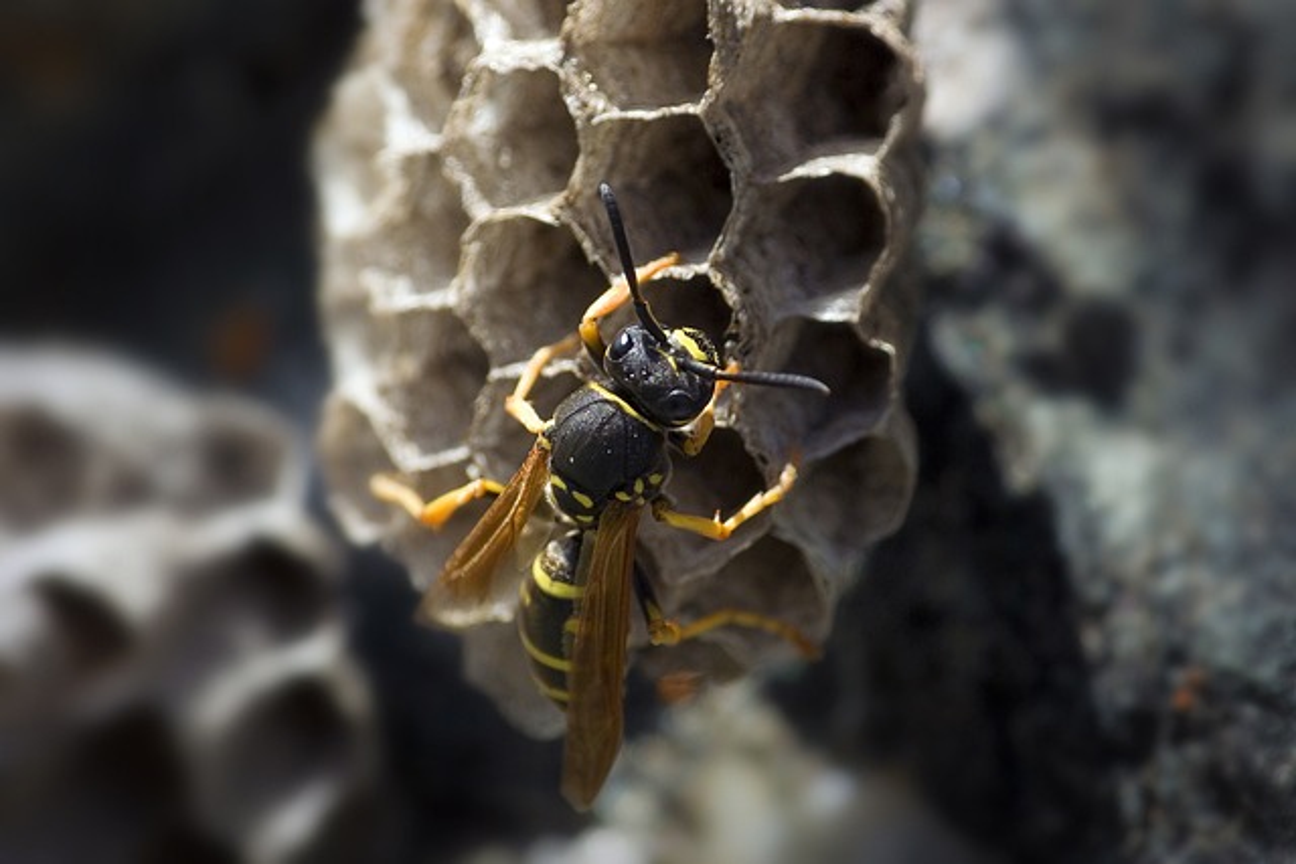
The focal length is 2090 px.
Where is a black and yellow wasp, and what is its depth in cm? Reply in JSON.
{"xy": [602, 512], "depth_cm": 6.4}
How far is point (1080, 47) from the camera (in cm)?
8.1
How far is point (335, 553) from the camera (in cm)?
8.0
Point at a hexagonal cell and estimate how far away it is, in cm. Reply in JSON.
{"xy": [806, 92], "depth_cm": 6.3}
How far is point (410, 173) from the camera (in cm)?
6.7
